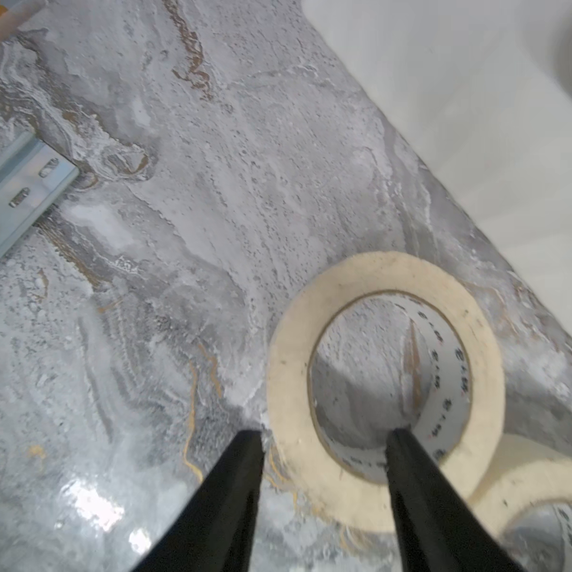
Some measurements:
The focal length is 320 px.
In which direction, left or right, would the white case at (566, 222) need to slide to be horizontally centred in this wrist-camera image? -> left
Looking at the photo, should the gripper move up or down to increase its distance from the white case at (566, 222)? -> down
